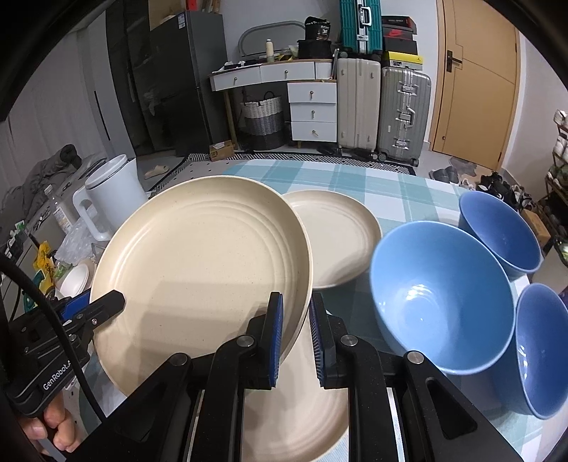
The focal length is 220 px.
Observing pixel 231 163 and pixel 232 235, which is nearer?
pixel 232 235

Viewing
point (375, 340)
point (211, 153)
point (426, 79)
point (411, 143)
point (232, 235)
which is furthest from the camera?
point (211, 153)

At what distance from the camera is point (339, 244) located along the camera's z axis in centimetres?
33.5

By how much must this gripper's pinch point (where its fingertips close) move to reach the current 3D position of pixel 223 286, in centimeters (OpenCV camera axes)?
(-5.3, -0.6, 2.2)

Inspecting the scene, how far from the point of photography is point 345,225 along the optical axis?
36.1 cm

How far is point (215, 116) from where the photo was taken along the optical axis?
1.781 metres

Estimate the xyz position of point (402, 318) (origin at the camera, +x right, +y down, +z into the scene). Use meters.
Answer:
(0.133, 0.092, 0.235)

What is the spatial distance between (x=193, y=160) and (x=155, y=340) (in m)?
2.184

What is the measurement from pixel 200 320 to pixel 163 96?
257.7cm

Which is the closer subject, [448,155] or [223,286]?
[223,286]

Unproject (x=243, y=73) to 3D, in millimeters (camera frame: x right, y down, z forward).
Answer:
(-433, -1443, 1371)

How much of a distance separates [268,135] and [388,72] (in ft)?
3.893

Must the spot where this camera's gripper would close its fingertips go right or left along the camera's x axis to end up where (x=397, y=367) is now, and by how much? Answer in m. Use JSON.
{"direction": "right", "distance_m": 0.036}

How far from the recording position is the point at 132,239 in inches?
6.43

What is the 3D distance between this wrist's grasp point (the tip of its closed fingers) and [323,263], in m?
0.183

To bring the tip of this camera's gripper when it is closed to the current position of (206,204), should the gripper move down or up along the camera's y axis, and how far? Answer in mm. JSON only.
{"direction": "up", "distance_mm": 74}

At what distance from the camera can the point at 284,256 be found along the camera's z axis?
0.160m

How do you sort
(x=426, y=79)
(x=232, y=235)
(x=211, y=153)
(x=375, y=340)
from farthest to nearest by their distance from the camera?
1. (x=211, y=153)
2. (x=426, y=79)
3. (x=375, y=340)
4. (x=232, y=235)

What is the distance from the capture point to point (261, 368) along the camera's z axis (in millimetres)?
65

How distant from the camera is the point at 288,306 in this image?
0.138 metres

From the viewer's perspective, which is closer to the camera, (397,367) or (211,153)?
(397,367)

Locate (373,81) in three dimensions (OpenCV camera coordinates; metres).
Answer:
(0.580, -1.203, 1.198)

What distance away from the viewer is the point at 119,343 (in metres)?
0.117

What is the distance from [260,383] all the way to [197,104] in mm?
2261

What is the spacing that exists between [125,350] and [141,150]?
131.68 inches

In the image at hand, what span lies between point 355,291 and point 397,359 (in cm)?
21.6

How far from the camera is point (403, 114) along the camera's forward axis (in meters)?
1.300
